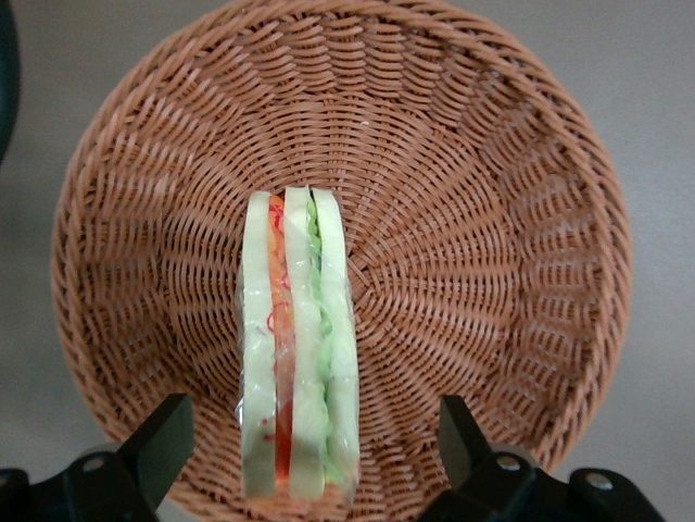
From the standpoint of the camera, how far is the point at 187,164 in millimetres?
247

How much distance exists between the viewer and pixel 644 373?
0.268 m

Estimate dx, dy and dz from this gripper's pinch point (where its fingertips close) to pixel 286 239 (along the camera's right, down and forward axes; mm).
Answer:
(-18, -65, 36)

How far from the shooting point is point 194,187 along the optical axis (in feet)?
0.826

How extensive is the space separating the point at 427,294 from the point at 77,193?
194mm

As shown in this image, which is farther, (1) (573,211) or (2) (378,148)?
(2) (378,148)

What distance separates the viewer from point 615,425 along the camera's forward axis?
27.3 centimetres

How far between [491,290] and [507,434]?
0.080 metres

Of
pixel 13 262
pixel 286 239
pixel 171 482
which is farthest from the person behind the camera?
pixel 13 262

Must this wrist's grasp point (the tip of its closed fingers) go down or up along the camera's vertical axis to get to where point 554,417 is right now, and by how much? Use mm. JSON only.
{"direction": "down", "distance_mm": 26}

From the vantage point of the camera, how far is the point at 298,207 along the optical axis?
8.38 inches

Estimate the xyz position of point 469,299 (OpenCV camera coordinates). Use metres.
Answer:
(0.070, 0.019, 0.249)

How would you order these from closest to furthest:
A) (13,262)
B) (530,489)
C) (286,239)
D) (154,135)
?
1. (530,489)
2. (286,239)
3. (154,135)
4. (13,262)

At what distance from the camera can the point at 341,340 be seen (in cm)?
18.5

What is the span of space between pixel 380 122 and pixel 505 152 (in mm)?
72

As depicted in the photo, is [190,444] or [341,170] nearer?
[190,444]

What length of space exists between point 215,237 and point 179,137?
0.060 m

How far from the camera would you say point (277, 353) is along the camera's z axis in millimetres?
175

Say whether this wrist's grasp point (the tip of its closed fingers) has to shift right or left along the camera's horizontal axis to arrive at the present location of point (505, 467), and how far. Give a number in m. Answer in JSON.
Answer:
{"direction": "right", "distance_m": 0.050}

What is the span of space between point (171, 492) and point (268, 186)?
181mm

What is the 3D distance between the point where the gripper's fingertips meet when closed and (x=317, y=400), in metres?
0.009

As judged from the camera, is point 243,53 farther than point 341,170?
No

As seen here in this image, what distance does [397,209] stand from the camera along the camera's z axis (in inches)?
9.66

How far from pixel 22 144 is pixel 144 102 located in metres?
0.121

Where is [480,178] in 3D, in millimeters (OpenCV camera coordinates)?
(75, -51, 242)

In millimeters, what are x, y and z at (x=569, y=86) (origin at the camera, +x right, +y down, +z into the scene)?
(130, -107, 249)

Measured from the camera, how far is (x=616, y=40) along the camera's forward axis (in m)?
0.244
